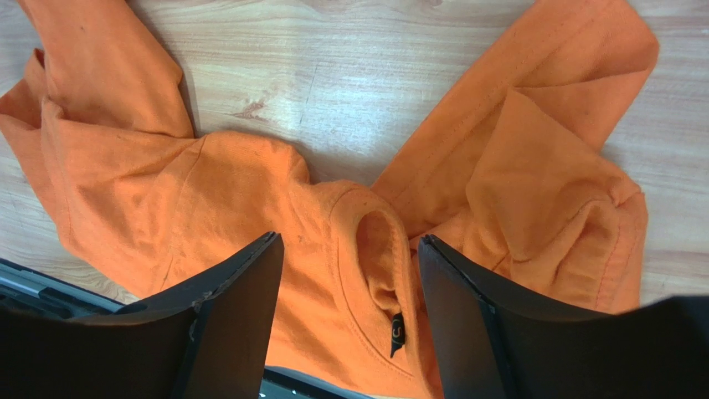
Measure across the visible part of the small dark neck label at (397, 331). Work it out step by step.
True size ≈ 2.2 cm
Opposite edges: (397, 350), (399, 312)
Size in the image = √((399 − 397)² + (350 − 312)²) = 38 px
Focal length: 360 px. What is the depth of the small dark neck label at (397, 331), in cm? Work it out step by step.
Depth = focal length × true size ÷ size in the image = 360 × 2.2 ÷ 38 = 20.8 cm
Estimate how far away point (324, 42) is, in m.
0.175
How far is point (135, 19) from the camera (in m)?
0.199
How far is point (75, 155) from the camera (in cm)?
19.7
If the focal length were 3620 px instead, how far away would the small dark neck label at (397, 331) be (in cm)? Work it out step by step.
Depth = focal length × true size ÷ size in the image = 3620 × 2.2 ÷ 38 = 209.6 cm
